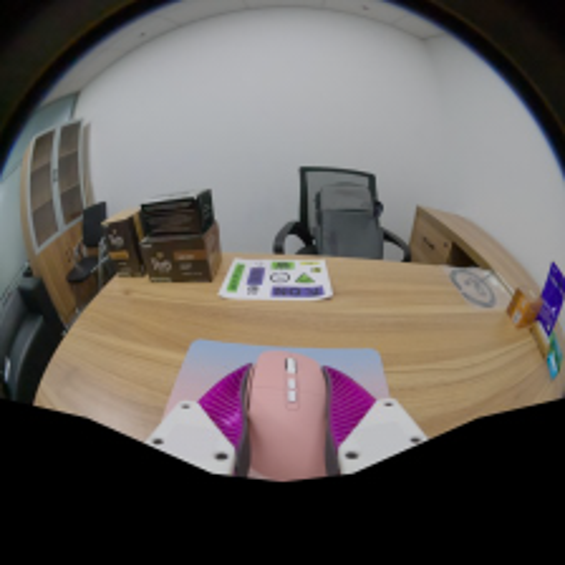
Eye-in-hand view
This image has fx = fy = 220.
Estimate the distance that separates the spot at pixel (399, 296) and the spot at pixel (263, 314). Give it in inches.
10.2 in
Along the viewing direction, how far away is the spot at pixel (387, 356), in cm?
27.1 cm
